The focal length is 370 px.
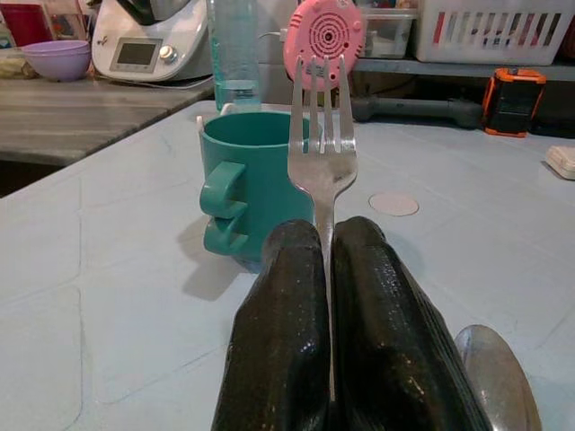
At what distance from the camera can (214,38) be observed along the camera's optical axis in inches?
19.12

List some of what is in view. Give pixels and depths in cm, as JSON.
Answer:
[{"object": "small white disc", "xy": [393, 203], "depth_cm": 33.9}, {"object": "fork", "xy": [322, 152], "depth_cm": 12.9}, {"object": "spoon", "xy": [495, 377], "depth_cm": 15.4}]

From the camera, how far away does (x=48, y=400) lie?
0.547 ft

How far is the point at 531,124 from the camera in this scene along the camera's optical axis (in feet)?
1.72

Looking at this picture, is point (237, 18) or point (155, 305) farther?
point (237, 18)

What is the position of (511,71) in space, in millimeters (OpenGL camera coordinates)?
(301, 186, -490)

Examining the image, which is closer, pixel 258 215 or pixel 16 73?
pixel 258 215

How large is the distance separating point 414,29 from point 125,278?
58.3 centimetres

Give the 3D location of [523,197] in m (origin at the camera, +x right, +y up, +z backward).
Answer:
(0.228, 0.011, -0.352)

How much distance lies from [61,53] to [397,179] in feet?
2.67

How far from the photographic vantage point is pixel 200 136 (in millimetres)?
215

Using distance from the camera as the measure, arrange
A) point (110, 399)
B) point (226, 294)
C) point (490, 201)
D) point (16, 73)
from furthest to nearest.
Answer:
point (16, 73), point (490, 201), point (226, 294), point (110, 399)

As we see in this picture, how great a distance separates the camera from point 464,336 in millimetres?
176

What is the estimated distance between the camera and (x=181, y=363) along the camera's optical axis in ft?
0.61

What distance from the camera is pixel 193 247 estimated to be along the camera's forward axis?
0.27 meters

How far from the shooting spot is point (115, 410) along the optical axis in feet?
0.53

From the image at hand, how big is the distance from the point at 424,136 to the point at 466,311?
1.117ft

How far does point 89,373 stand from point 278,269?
16.0cm
